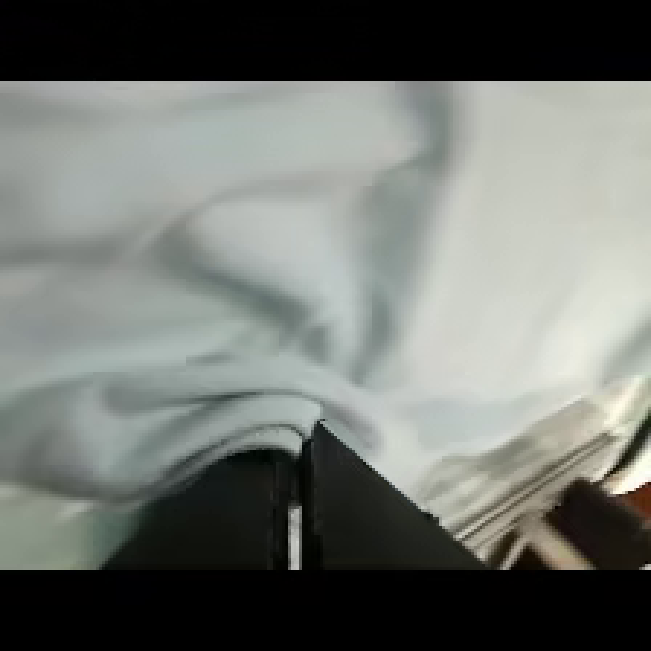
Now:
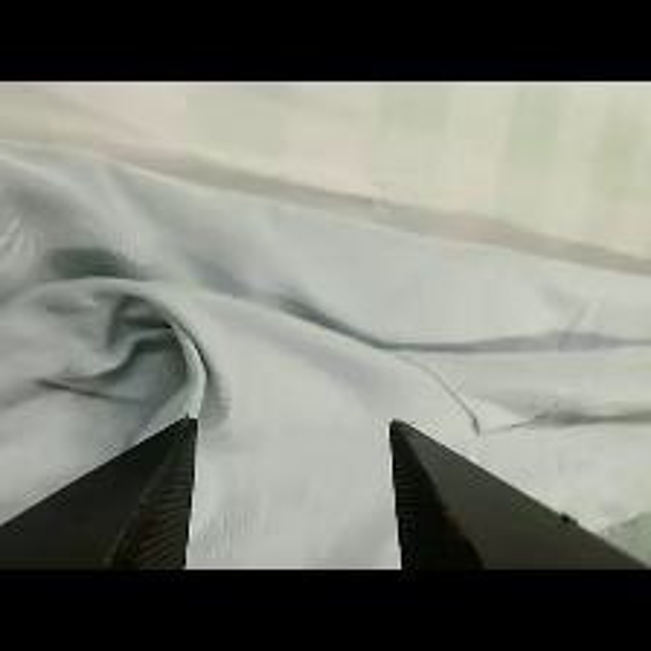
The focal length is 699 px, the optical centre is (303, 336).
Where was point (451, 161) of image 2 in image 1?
out of view
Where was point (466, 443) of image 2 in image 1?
out of view
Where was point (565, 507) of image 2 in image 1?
out of view
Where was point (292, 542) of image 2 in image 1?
out of view
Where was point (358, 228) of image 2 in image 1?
out of view
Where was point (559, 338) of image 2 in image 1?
out of view
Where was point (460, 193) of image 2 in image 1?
out of view
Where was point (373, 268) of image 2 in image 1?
out of view
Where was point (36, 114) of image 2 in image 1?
out of view
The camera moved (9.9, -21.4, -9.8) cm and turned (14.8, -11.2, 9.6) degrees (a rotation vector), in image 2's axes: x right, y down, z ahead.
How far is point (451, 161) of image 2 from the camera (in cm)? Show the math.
Same point in image 1: out of view, so can't triangulate
Estimated depth ≈ 28.9 cm
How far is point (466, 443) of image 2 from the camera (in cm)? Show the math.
Same point in image 1: out of view, so can't triangulate
Estimated depth ≈ 33.9 cm
